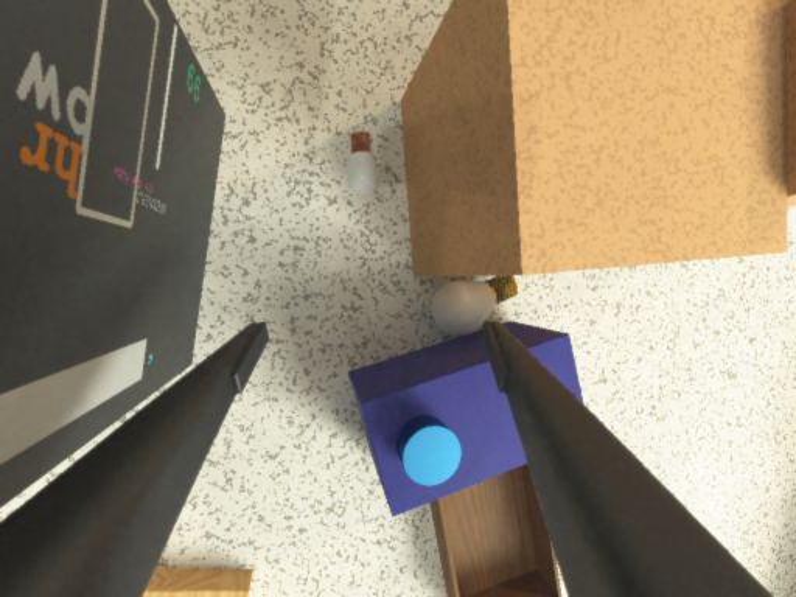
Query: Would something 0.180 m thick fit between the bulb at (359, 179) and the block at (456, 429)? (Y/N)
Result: N.
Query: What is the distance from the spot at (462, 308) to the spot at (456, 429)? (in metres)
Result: 0.066 m.
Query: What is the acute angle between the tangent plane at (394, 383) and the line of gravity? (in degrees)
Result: 1°.
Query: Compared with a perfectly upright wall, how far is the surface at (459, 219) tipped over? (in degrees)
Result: 0°.
